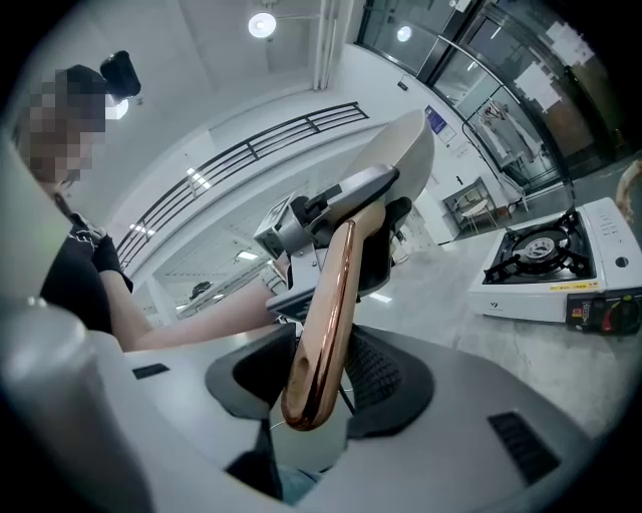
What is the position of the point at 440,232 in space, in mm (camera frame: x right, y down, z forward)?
(2186, -350, 2374)

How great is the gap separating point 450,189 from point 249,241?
428.9cm

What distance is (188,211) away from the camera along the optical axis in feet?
5.897

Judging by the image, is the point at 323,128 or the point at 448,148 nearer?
the point at 448,148

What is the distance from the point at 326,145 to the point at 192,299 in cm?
317.5

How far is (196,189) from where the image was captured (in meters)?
2.051

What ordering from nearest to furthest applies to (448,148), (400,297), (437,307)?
1. (437,307)
2. (400,297)
3. (448,148)

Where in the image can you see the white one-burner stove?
[546,266]

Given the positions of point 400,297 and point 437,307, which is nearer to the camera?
point 437,307

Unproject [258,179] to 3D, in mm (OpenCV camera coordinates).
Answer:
(-933, -1055, 2001)

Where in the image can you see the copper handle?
[326,310]

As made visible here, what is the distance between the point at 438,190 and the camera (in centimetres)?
223.3

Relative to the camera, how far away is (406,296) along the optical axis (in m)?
0.526

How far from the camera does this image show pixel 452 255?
20.84 inches

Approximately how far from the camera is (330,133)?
2.123 metres

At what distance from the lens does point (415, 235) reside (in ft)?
9.921

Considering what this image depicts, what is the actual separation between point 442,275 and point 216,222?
2516 mm

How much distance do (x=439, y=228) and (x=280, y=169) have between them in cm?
289.4

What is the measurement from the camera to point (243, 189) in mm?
1967
